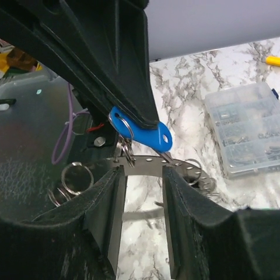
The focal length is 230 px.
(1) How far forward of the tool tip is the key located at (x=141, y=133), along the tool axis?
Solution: 9 mm
